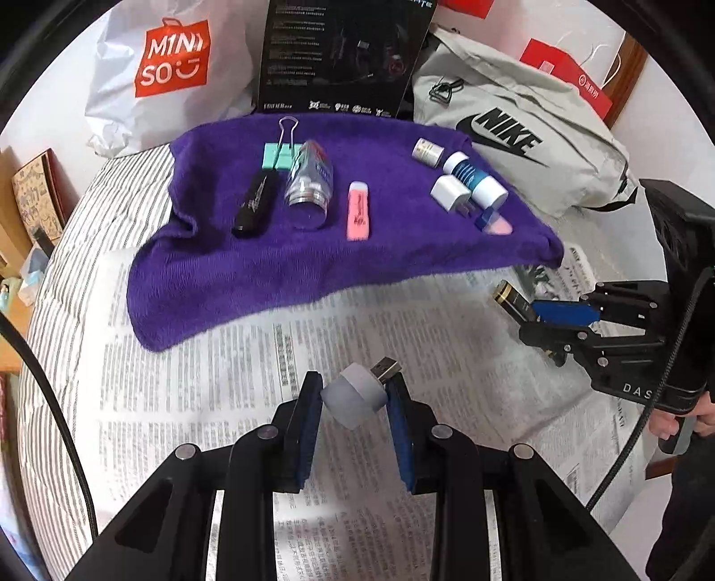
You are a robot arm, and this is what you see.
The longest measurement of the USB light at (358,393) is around 3.7 cm.
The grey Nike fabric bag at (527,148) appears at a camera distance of 27.6 cm.
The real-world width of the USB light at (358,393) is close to 2.2 cm.
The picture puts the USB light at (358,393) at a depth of 10.6 cm.
